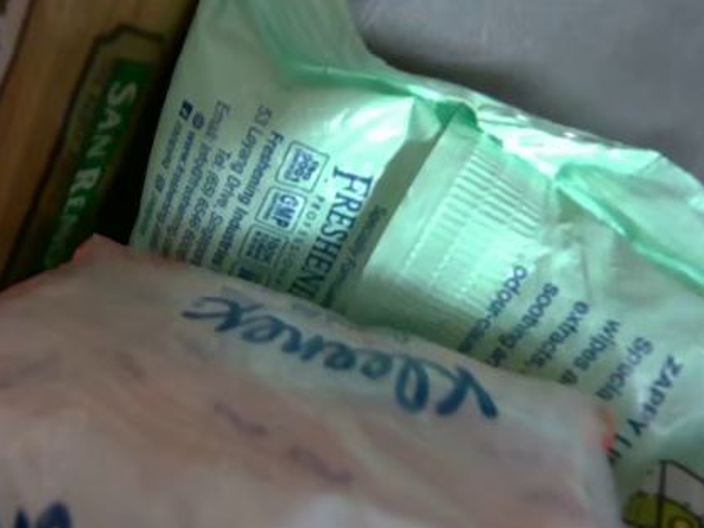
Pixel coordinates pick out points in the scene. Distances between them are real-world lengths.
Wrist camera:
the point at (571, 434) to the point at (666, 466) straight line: 2 cm
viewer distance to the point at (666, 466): 8 cm
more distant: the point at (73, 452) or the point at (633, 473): the point at (633, 473)
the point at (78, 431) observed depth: 6 cm
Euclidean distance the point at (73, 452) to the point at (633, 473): 7 cm
